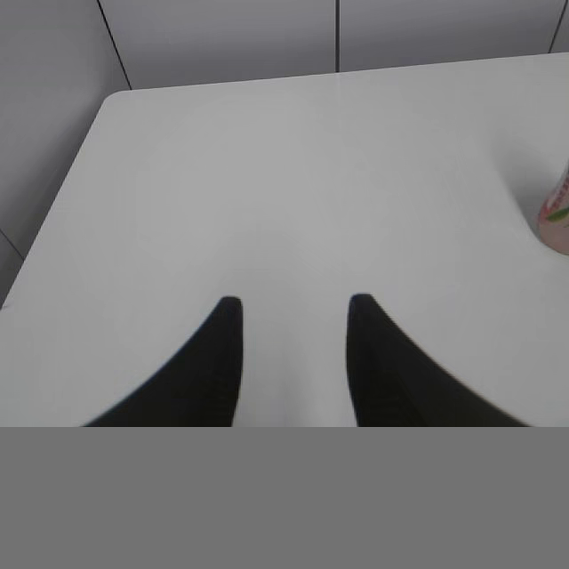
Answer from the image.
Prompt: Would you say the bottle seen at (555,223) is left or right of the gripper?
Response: Right.

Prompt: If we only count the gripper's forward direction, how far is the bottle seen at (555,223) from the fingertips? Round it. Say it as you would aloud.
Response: Thirty centimetres.

